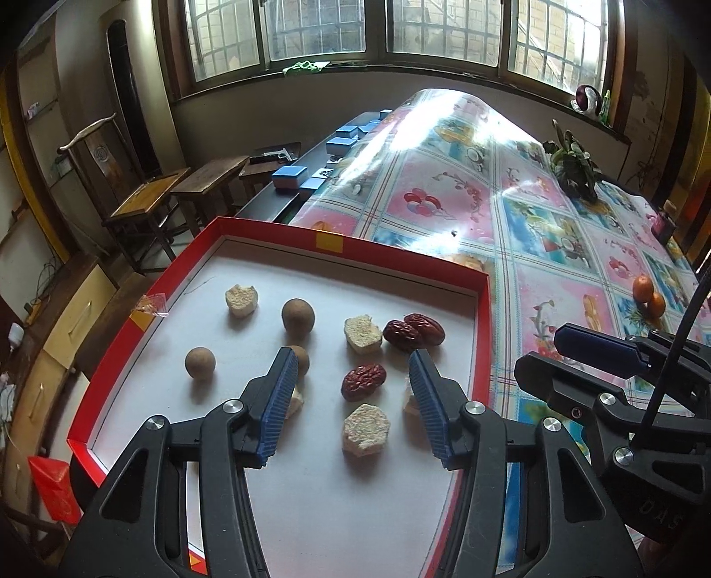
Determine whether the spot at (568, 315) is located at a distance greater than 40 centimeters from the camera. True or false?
false
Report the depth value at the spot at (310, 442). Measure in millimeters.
145 millimeters or so.
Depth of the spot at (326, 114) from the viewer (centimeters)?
It's roughly 118.2 centimeters from the lens.
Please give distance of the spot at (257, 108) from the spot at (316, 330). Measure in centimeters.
I'd say 153.7 centimeters.
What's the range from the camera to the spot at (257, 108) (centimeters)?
121.2 centimeters, roughly.
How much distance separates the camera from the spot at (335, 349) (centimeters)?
The depth is 18.8 centimeters.
